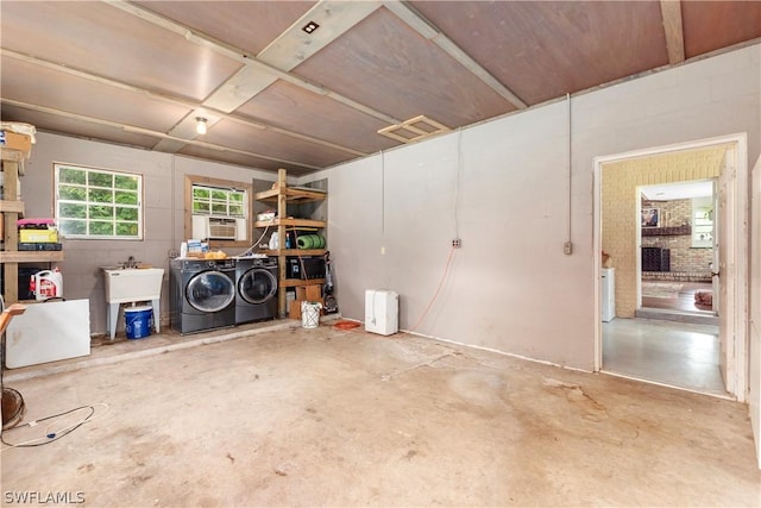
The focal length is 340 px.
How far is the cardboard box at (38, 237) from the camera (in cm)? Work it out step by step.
Edge pixels: (19, 236), (58, 236)
Real size ≈ 39.5 cm
Apparent size = 58 - 19 = 39 px
Distance from the camera = focal length * real size / apparent size = 340 * 39.5 / 39 = 344.4 cm
